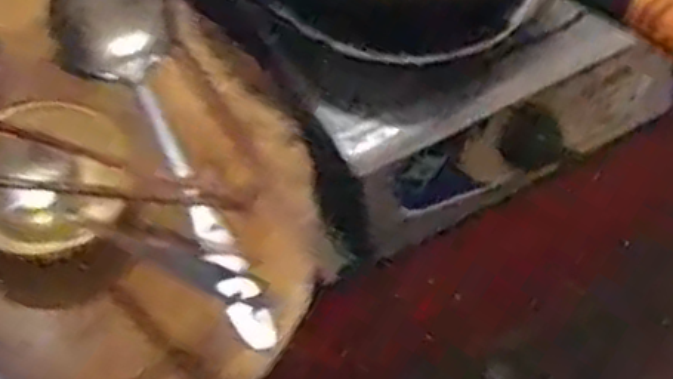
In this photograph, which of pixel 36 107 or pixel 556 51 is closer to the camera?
pixel 36 107

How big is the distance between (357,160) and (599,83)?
0.682ft

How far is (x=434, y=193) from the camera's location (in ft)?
2.45

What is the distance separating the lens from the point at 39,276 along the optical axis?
0.67 meters

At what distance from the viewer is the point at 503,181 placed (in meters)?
0.79

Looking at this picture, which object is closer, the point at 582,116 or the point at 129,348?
the point at 129,348

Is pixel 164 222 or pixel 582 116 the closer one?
pixel 164 222

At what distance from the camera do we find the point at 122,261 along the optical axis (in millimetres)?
677

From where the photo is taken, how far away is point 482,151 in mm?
760

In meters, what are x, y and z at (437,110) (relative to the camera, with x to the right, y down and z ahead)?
(0.075, -0.059, 0.754)

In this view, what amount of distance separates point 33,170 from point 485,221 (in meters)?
0.35

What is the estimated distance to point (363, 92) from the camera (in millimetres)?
746

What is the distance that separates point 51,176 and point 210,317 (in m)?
0.14

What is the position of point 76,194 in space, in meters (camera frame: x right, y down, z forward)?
(-0.176, 0.004, 0.680)

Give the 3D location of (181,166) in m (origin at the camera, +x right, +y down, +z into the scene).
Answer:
(-0.110, -0.016, 0.717)

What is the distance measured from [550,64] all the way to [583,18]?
0.156ft

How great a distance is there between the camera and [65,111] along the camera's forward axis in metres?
0.70

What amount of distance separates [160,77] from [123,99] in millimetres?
36

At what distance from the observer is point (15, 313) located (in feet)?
2.17

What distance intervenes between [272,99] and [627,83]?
285 millimetres

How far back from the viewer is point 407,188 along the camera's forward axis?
74.1 cm
